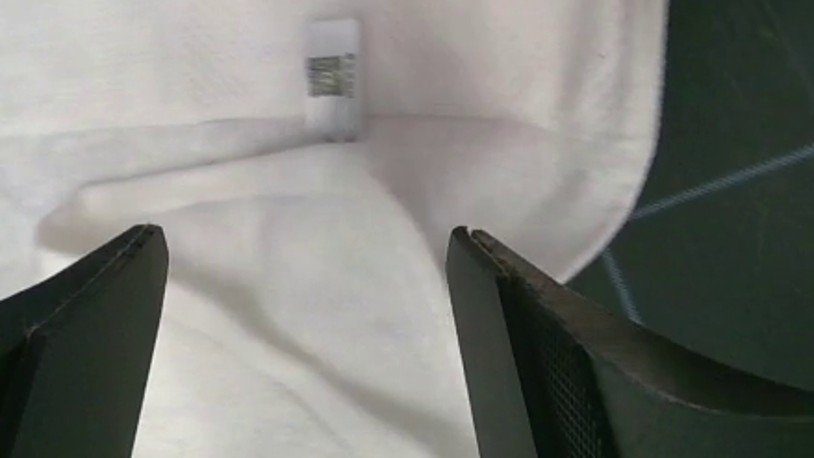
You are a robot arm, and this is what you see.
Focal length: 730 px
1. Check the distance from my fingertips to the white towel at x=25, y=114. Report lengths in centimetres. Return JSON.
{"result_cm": 23.8}
